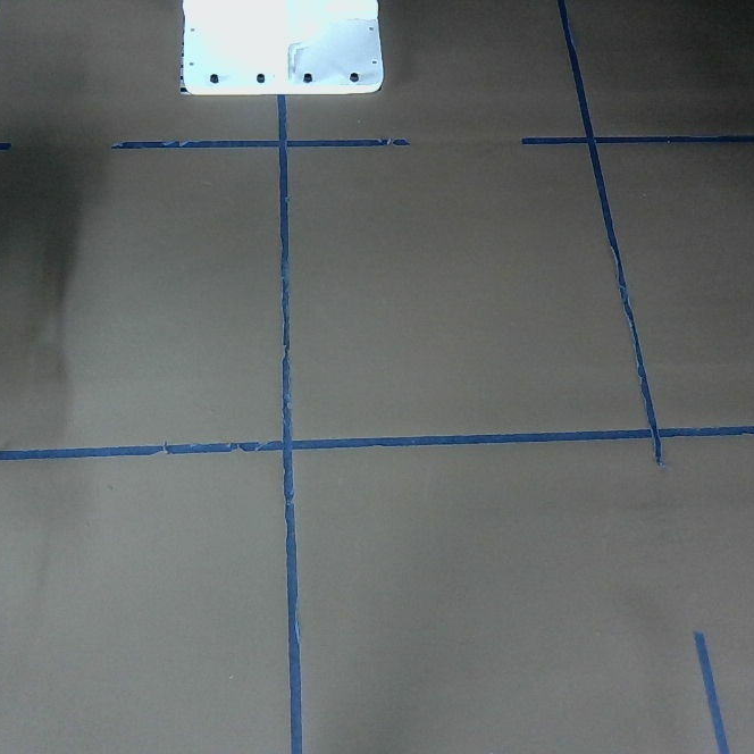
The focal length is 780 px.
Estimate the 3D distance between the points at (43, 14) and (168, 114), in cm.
24.4
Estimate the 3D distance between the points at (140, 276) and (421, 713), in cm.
55.4
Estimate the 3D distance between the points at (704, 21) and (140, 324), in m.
0.90
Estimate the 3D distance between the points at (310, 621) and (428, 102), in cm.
66.1
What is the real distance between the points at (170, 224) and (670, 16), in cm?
76.9
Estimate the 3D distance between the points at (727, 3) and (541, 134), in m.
0.38
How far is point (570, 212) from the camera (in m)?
0.97
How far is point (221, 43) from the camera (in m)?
1.04
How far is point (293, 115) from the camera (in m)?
1.01
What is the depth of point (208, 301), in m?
0.90
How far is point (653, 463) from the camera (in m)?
0.84
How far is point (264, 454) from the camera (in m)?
0.82
